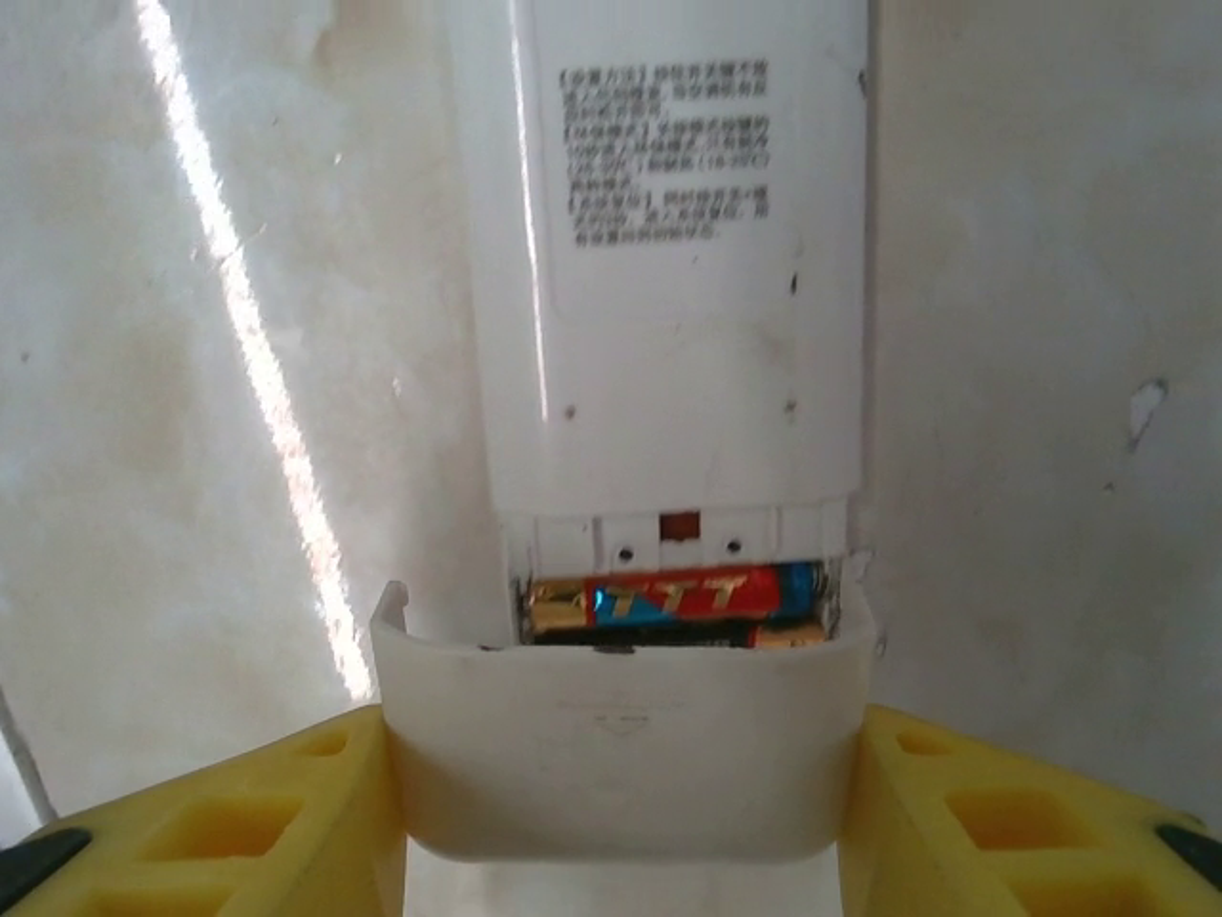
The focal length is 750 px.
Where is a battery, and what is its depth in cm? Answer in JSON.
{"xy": [760, 593], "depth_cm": 11.1}
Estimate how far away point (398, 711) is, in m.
0.082
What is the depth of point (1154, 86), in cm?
11.1
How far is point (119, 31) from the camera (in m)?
0.102
